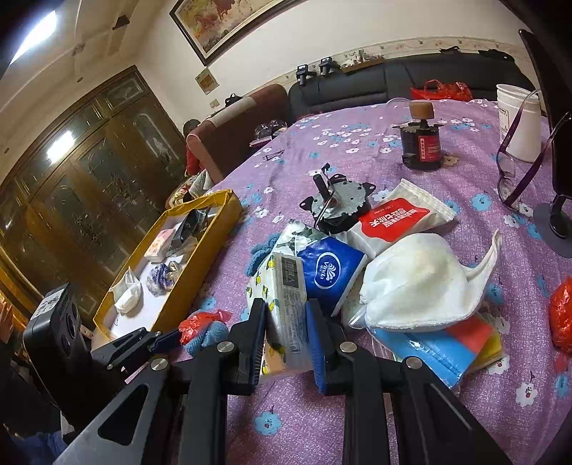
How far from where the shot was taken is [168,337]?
0.172m

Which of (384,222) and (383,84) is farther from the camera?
(383,84)

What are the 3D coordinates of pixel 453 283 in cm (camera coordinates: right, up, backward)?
(9.5, -2.1, -9.4)

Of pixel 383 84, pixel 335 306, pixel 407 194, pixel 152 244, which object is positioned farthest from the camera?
pixel 383 84

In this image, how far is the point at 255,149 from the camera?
1489 mm

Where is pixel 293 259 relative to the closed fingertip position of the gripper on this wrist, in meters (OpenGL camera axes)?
(0.006, 0.028, -0.009)

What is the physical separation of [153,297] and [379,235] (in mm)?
353

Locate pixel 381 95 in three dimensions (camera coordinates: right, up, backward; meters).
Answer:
(0.628, 0.955, -1.033)

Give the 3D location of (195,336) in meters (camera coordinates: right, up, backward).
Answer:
(-0.067, -0.069, -0.149)

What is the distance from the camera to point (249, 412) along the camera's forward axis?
0.145m

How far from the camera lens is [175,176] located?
121.32 inches

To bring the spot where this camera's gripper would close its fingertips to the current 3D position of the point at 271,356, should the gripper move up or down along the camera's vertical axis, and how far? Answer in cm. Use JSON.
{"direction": "down", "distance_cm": 2.1}

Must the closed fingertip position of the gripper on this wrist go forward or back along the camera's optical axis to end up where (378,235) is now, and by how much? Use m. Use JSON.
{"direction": "forward", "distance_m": 0.034}

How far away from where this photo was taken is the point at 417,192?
0.197 m

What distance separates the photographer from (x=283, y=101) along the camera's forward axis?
1.645m

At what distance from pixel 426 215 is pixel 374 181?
0.385ft

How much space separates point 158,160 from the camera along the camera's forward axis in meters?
2.803

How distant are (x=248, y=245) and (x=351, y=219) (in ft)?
0.544

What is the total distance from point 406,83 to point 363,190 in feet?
4.298

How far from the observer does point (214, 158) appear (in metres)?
1.363

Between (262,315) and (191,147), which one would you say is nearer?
(262,315)

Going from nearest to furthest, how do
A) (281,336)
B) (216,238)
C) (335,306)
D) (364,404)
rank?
(364,404) < (281,336) < (335,306) < (216,238)

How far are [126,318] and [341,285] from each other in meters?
0.386

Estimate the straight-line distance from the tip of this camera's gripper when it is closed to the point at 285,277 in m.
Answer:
0.019

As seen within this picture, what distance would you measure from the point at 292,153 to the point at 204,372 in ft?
1.662

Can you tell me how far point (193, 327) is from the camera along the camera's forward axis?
155mm

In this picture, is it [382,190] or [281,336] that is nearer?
[281,336]
